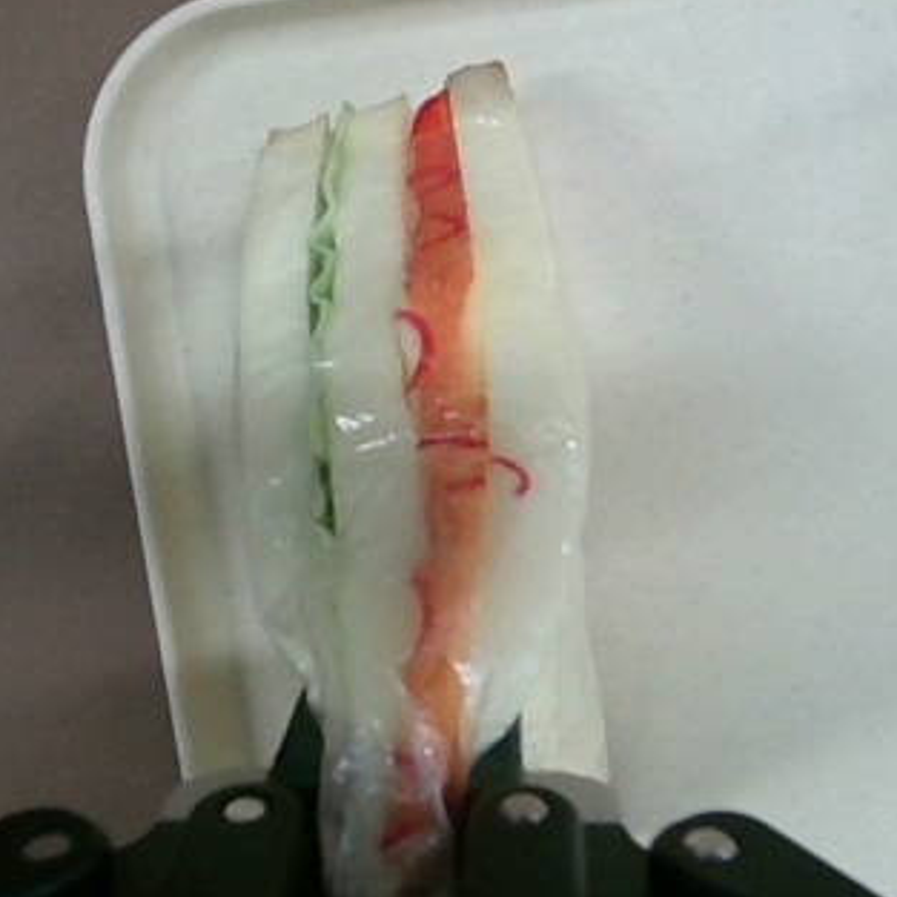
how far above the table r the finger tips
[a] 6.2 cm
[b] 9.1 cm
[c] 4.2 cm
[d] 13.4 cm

a

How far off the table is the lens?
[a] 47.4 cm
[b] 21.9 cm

b

